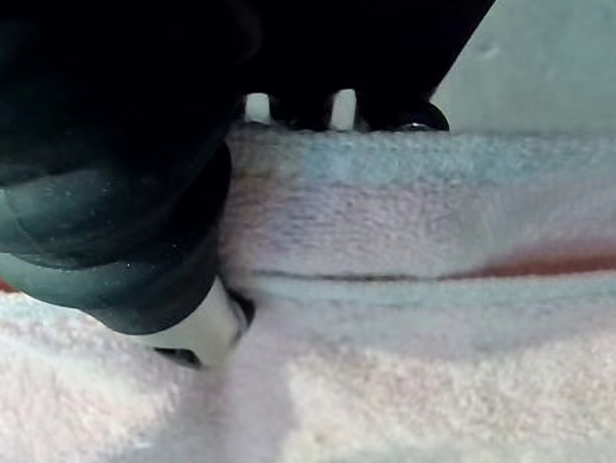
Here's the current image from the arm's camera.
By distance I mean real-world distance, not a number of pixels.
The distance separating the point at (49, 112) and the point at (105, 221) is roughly 17 mm.
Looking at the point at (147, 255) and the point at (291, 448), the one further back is the point at (291, 448).
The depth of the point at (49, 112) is 45 mm.
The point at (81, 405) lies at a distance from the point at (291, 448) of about 72 mm.
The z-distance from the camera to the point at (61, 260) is 58 mm.
